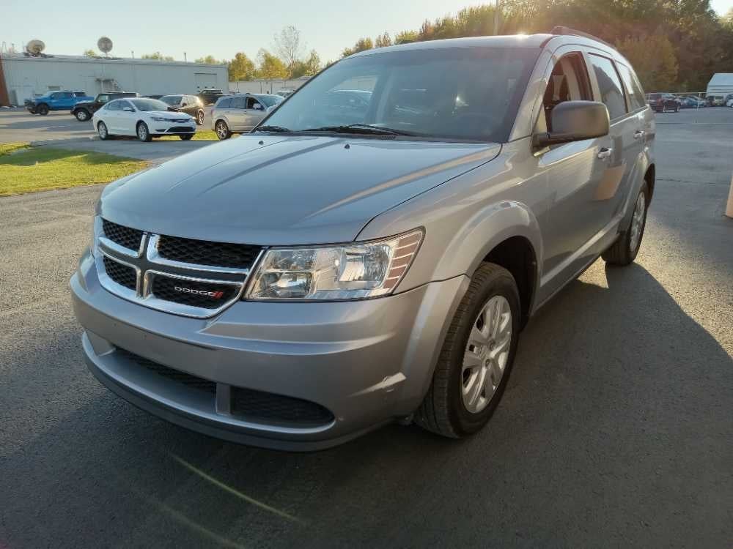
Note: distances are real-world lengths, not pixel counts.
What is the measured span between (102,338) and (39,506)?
0.67 m

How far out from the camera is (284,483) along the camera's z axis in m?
2.35

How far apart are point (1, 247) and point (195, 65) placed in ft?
200

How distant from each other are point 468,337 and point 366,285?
0.61m

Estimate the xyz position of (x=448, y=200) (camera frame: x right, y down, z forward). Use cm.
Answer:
(32, -29, 223)

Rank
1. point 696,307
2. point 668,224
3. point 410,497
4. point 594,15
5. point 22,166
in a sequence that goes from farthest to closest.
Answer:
point 594,15 > point 22,166 > point 668,224 > point 696,307 > point 410,497

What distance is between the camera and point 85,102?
3331 cm

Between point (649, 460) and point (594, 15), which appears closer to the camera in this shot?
point (649, 460)

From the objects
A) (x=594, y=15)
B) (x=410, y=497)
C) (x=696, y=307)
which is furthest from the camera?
(x=594, y=15)

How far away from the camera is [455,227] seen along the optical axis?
87.9 inches

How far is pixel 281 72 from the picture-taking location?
7450 centimetres

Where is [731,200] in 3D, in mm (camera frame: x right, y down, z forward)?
(4509, -911, 7113)

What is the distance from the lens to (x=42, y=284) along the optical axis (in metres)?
4.71

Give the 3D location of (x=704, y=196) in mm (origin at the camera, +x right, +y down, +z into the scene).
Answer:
(5081, -1173, 8641)

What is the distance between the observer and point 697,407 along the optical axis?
2865 mm

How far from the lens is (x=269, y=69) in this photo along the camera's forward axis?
76.4 m

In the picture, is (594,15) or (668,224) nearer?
(668,224)

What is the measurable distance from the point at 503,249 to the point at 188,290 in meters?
1.48

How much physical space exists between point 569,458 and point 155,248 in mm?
1914

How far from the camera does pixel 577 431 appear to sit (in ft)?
8.76

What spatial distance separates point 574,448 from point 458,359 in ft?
2.42

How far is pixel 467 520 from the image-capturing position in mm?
2133

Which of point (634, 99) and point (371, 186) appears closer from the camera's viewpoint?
point (371, 186)
